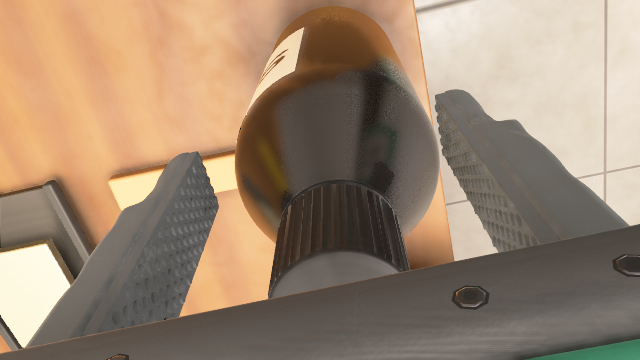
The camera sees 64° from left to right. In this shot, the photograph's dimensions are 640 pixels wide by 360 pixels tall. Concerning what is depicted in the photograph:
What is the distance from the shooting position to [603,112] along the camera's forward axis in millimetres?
1222

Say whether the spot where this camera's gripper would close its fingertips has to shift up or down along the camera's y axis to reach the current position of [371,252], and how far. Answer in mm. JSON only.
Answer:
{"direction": "down", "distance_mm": 29}

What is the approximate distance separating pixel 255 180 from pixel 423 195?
66 mm

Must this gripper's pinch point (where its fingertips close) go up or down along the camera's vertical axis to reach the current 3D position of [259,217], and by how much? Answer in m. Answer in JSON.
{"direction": "down", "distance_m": 0.024}

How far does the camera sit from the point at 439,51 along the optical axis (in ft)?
3.81

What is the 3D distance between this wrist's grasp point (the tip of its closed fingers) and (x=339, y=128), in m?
0.01

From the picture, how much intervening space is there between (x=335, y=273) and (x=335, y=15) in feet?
0.71

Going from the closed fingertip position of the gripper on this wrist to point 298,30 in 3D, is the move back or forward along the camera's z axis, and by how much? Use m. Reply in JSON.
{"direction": "forward", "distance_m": 0.112}

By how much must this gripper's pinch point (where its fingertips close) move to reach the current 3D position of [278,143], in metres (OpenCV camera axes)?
(-0.016, -0.004, 0.004)

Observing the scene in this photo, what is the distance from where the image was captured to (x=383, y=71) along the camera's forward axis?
0.706 feet

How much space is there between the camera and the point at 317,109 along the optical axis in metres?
0.19

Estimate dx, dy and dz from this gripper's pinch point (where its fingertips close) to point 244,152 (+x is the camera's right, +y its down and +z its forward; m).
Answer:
(-0.031, -0.001, 0.021)

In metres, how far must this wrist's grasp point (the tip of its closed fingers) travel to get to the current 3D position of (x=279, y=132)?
0.02

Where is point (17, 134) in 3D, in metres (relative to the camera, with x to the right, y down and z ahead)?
(-0.237, -0.036, 0.401)

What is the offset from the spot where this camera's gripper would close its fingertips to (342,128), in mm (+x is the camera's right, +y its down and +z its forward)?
(7, -9, -2)

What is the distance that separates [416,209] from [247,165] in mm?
68

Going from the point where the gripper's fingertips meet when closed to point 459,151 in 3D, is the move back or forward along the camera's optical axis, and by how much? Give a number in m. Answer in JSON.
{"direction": "back", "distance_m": 0.033}

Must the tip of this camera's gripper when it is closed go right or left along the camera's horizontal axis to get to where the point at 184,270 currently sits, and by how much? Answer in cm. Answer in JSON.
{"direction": "left", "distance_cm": 3.9}

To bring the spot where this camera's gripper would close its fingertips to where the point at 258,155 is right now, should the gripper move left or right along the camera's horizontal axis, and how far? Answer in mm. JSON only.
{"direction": "left", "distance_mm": 24}

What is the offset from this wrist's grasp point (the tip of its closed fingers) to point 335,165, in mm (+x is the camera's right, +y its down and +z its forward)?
(5, 5, -11)
